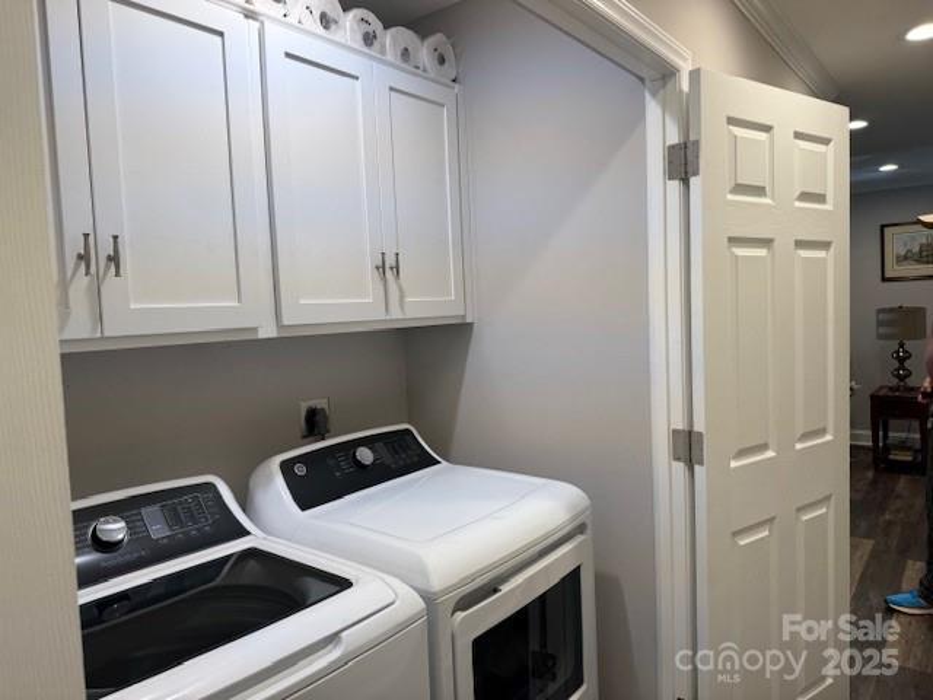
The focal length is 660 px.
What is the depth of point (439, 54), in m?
2.070
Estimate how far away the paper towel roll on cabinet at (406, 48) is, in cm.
196.0
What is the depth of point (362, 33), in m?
1.829
